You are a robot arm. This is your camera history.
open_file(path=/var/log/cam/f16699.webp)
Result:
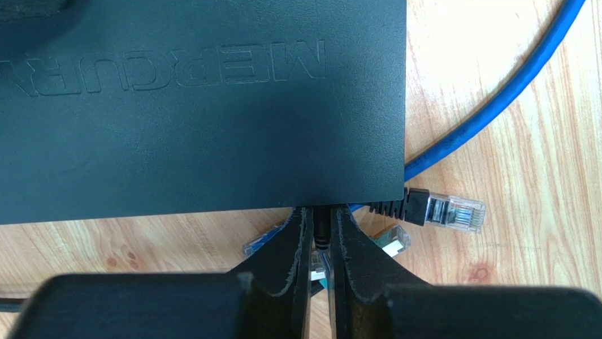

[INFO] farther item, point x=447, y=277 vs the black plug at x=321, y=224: Point x=447, y=277
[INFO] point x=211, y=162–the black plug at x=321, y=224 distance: 4.3 centimetres
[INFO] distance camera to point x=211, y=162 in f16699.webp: 12.6 centimetres
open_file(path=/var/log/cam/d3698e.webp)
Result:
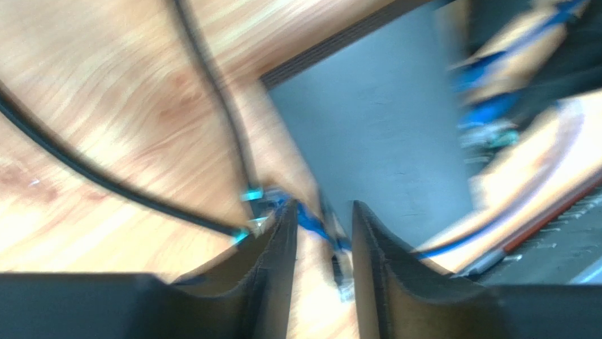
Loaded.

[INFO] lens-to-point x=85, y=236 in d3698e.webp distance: 21.5 centimetres
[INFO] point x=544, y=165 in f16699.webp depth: 14.5 centimetres
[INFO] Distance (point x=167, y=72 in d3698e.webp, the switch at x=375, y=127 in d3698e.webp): 11.1 centimetres
